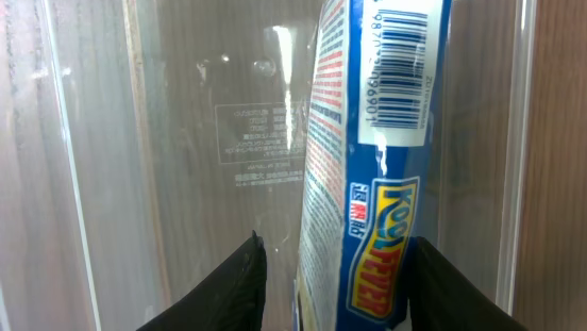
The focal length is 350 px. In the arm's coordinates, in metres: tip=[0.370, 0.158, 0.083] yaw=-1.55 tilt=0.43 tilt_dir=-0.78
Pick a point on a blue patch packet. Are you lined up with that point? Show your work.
Blue patch packet: pixel (381, 37)
Spot straight below the gripper: (336, 264)
Offset right in the picture ≈ 0.003 m
Offset up in the picture ≈ 0.058 m
Picture right, in the arm's axes = (cos(yaw), sin(yaw)) = (cos(-1.55), sin(-1.55)) = (0.021, -1.000)
Picture up, in the arm's axes = (-sin(yaw), cos(yaw)) = (1.000, 0.021)
Move = offset right × picture right + offset up × picture up = 0.003 × (0.021, -1.000) + 0.058 × (1.000, 0.021) = (0.058, -0.002) m
Target = tip + move = (0.370, 0.158) + (0.058, -0.002) = (0.428, 0.156) m
Distance to move = √(0.058² + (-0.002)²) = 0.058 m
Lined up (within 0.02 m)? 0.058 ≥ 0.02, so no
